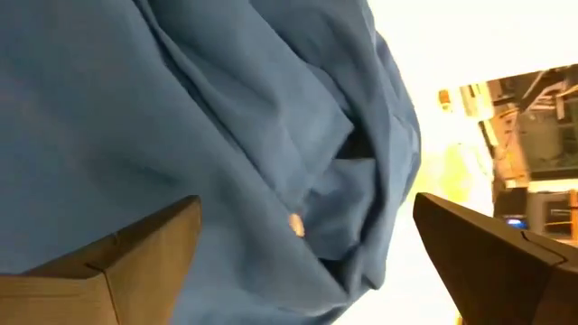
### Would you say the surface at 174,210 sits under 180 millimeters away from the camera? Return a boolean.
true

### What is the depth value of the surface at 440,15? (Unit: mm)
Roughly 309 millimeters.

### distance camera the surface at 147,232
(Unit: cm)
Depth: 7.6 centimeters.

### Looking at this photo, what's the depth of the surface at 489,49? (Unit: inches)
Roughly 12.1 inches.

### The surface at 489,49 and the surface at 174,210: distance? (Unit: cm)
35.6 centimeters or so.

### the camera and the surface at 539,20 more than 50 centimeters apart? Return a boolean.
false

